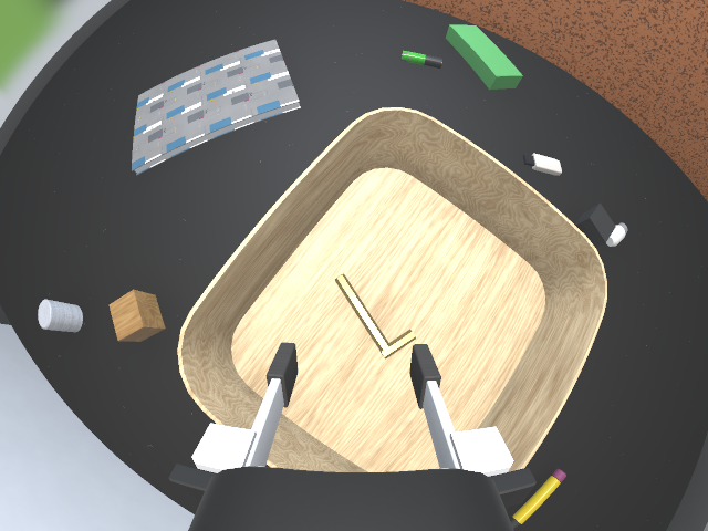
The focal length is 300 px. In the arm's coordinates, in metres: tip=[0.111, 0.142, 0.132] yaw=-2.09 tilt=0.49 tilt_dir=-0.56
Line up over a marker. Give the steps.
Marker: at (538, 498)
Spot straight below the gripper: (351, 346)
Error right in the picture ≈ 0.183 m
Error up in the picture ≈ -0.166 m
Picture right, in the arm's axes = (cos(yaw), sin(yaw)) = (cos(-2.09), sin(-2.09)) = (-0.496, -0.868)
Picture up, in the arm's axes = (-sin(yaw), cos(yaw)) = (0.868, -0.496)
Move = error right × picture right + error up × picture up = 0.183 × (-0.496, -0.868) + (-0.166) × (0.868, -0.496) = (-0.235, -0.077) m
Target = tip + move = (0.111, 0.142) + (-0.235, -0.077) = (-0.124, 0.065) m
Distance to move = √((-0.235)² + (-0.077)²) = 0.247 m
Lined up already (within 0.02 m)? 0.247 ≥ 0.02, so no
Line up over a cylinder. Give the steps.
Cylinder: at (60, 316)
Spot straight below the gripper: (351, 346)
Error right in the picture ≈ -0.295 m
Error up in the picture ≈ 0.001 m
Picture right, in the arm's axes = (cos(yaw), sin(yaw)) = (cos(-2.09), sin(-2.09)) = (-0.496, -0.868)
Picture up, in the arm's axes = (-sin(yaw), cos(yaw)) = (0.868, -0.496)
Move = error right × picture right + error up × picture up = -0.295 × (-0.496, -0.868) + 0.001 × (0.868, -0.496) = (0.147, 0.256) m
Target = tip + move = (0.111, 0.142) + (0.147, 0.256) = (0.258, 0.398) m
Distance to move = √(0.147² + 0.256²) = 0.295 m
Lined up already (within 0.02 m)? 0.295 ≥ 0.02, so no
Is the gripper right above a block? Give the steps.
Block: at (136, 316)
Spot straight below the gripper: (351, 346)
Error right in the picture ≈ -0.178 m
Error up in the picture ≈ 0.012 m
Picture right, in the arm's axes = (cos(yaw), sin(yaw)) = (cos(-2.09), sin(-2.09)) = (-0.496, -0.868)
Picture up, in the arm's axes = (-sin(yaw), cos(yaw)) = (0.868, -0.496)
Move = error right × picture right + error up × picture up = -0.178 × (-0.496, -0.868) + 0.012 × (0.868, -0.496) = (0.099, 0.149) m
Target = tip + move = (0.111, 0.142) + (0.099, 0.149) = (0.210, 0.291) m
Distance to move = √(0.099² + 0.149²) = 0.179 m
Lined up (within 0.02 m)? 0.179 ≥ 0.02, so no
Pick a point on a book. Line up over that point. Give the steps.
Book: at (210, 103)
Spot straight below the gripper: (351, 346)
Error right in the picture ≈ -0.163 m
Error up in the picture ≈ 0.250 m
Picture right, in the arm's axes = (cos(yaw), sin(yaw)) = (cos(-2.09), sin(-2.09)) = (-0.496, -0.868)
Picture up, in the arm's axes = (-sin(yaw), cos(yaw)) = (0.868, -0.496)
Move = error right × picture right + error up × picture up = -0.163 × (-0.496, -0.868) + 0.250 × (0.868, -0.496) = (0.298, 0.017) m
Target = tip + move = (0.111, 0.142) + (0.298, 0.017) = (0.409, 0.159) m
Distance to move = √(0.298² + 0.017²) = 0.298 m
Lined up already (within 0.02 m)? 0.298 ≥ 0.02, so no
